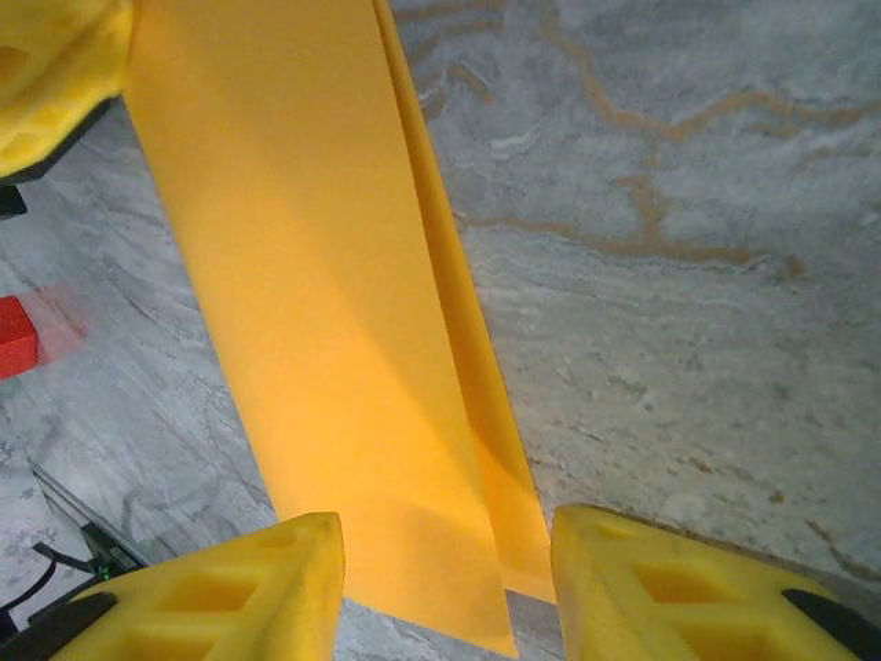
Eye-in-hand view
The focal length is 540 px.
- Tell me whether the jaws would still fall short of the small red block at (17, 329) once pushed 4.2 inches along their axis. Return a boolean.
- true
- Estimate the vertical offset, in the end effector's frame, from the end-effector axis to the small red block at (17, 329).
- 2.5 inches down
